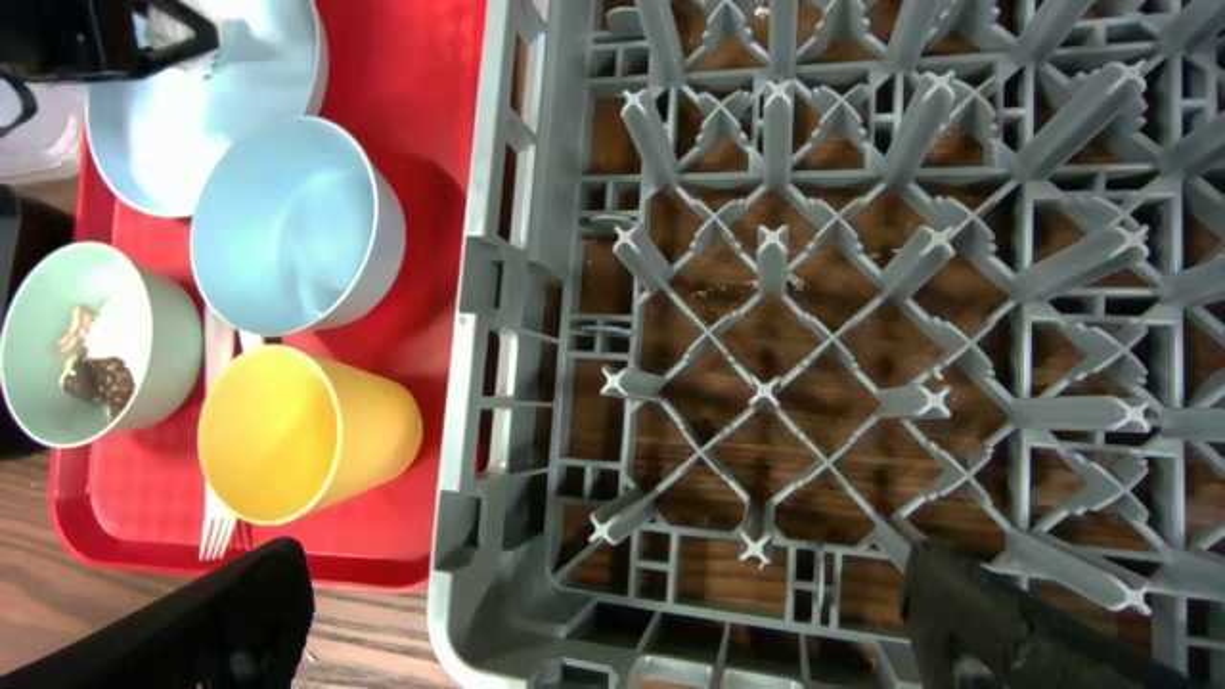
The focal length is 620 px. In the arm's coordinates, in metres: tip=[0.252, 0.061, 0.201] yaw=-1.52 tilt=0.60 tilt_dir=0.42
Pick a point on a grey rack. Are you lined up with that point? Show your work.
Grey rack: pixel (768, 249)
Spot straight below the gripper: (710, 470)
Gap right in the image ≈ 0.027 m
Gap up in the image ≈ 0.084 m
Image right, in the arm's axes = (cos(yaw), sin(yaw)) = (cos(-1.52), sin(-1.52)) = (0.051, -0.999)
Image up, in the arm's axes = (-sin(yaw), cos(yaw)) = (0.999, 0.051)
Move = gap right * image right + gap up * image up = 0.027 * (0.051, -0.999) + 0.084 * (0.999, 0.051) = (0.085, -0.023) m
New position = tip + move = (0.252, 0.061) + (0.085, -0.023) = (0.337, 0.038) m
Distance to move = sqrt(0.085^2 + (-0.023)^2) = 0.088 m
Lined up (within 0.02 m)? 0.088 >= 0.02, so no
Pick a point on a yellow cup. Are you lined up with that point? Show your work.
Yellow cup: pixel (288, 439)
Spot straight below the gripper: (710, 470)
Gap right in the image ≈ -0.208 m
Gap up in the image ≈ 0.011 m
Image right, in the arm's axes = (cos(yaw), sin(yaw)) = (cos(-1.52), sin(-1.52)) = (0.051, -0.999)
Image up, in the arm's axes = (-sin(yaw), cos(yaw)) = (0.999, 0.051)
Move = gap right * image right + gap up * image up = -0.208 * (0.051, -0.999) + 0.011 * (0.999, 0.051) = (0.000, 0.208) m
New position = tip + move = (0.252, 0.061) + (0.000, 0.208) = (0.252, 0.269) m
Distance to move = sqrt(0.000^2 + 0.208^2) = 0.208 m
Lined up (within 0.02 m)? 0.208 >= 0.02, so no
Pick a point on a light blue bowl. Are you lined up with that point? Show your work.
Light blue bowl: pixel (288, 226)
Spot straight below the gripper: (710, 470)
Gap right in the image ≈ -0.254 m
Gap up in the image ≈ 0.137 m
Image right, in the arm's axes = (cos(yaw), sin(yaw)) = (cos(-1.52), sin(-1.52)) = (0.051, -0.999)
Image up, in the arm's axes = (-sin(yaw), cos(yaw)) = (0.999, 0.051)
Move = gap right * image right + gap up * image up = -0.254 * (0.051, -0.999) + 0.137 * (0.999, 0.051) = (0.124, 0.261) m
New position = tip + move = (0.252, 0.061) + (0.124, 0.261) = (0.376, 0.322) m
Distance to move = sqrt(0.124^2 + 0.261^2) = 0.289 m
Lined up (within 0.02 m)? 0.289 >= 0.02, so no
